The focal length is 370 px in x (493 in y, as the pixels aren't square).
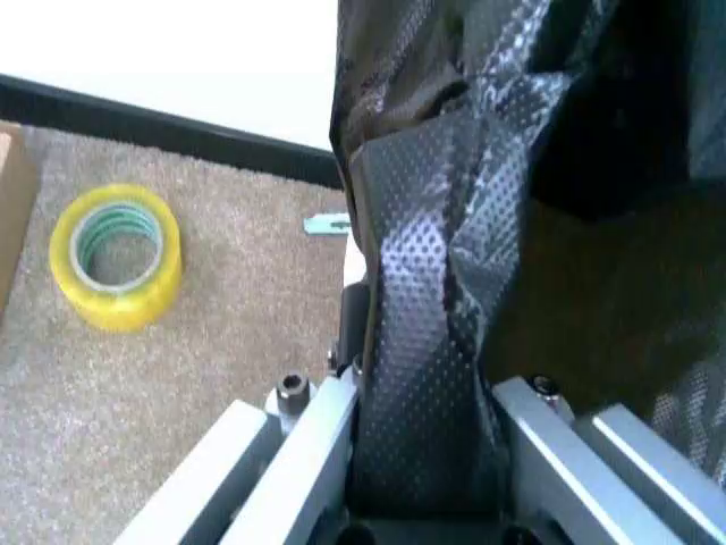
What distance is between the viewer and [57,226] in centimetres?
39.1

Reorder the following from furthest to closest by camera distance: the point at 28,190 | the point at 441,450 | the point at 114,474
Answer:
the point at 28,190
the point at 114,474
the point at 441,450

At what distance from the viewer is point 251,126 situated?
19.02 inches

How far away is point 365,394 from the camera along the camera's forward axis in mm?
61

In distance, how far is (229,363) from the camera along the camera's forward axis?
0.433m

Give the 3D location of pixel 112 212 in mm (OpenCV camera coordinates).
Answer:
(-285, -54, 419)

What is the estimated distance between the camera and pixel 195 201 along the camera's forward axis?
1.618ft

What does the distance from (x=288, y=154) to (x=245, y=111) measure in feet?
0.243

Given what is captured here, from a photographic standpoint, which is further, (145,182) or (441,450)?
(145,182)

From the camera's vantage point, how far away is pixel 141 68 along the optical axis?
1.355ft

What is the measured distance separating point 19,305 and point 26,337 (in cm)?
3.0

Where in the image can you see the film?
(436, 328)

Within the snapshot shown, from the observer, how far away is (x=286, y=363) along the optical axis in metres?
0.453

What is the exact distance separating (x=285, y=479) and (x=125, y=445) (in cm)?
41.1

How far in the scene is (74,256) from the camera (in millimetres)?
385

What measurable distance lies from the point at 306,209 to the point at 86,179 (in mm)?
279

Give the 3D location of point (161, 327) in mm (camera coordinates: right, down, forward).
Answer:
(-231, 45, 425)

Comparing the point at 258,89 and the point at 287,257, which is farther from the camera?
the point at 287,257
